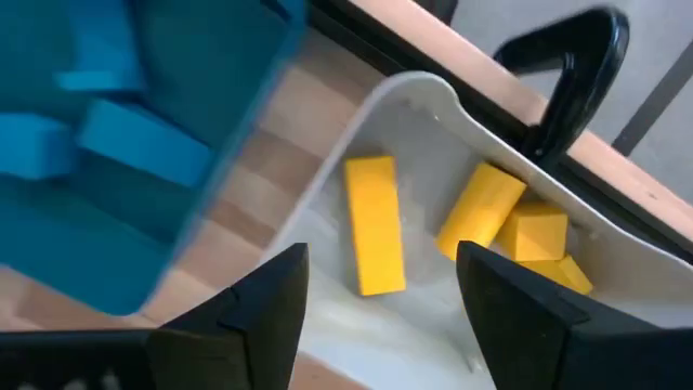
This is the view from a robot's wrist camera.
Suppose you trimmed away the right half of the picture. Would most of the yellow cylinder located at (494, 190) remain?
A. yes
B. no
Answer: B
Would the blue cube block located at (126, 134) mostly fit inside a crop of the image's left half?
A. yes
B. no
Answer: A
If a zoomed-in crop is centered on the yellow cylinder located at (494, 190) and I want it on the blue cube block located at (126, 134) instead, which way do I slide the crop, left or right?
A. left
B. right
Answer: A
